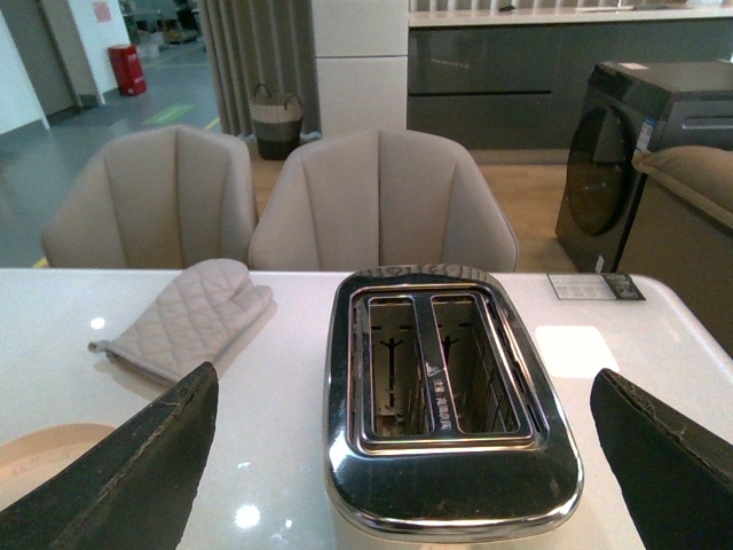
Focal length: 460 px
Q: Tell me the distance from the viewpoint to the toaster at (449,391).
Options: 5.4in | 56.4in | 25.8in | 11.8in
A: 11.8in
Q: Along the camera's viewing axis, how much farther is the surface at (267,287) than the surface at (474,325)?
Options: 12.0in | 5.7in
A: 12.0in
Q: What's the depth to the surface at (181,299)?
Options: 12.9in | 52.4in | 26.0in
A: 26.0in
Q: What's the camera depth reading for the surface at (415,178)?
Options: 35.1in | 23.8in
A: 35.1in
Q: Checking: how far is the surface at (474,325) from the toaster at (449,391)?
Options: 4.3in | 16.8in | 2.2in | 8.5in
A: 4.3in
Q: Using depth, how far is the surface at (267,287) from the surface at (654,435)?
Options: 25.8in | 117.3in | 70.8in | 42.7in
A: 25.8in
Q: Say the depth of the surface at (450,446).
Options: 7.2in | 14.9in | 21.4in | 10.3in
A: 10.3in
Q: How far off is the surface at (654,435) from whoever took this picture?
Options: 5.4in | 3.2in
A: 3.2in
